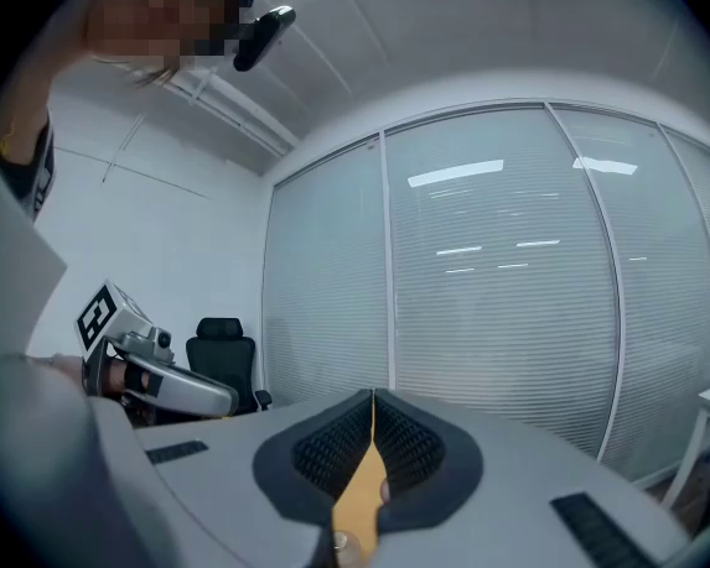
Operator: quick check: the point at (228, 223) or the point at (543, 348) closer to cam? Tell me briefly.
Robot: The point at (543, 348) is nearer the lens.
Operator: Straight-line distance, the point at (387, 227) to the point at (475, 360)? Round it. Tell me briefly.
Robot: Straight line: 0.79 meters.
Operator: Judging from the image, how far is the point at (543, 348) from the point at (228, 223)? Round it. Tell me briefly.
Robot: Just about 2.29 meters.
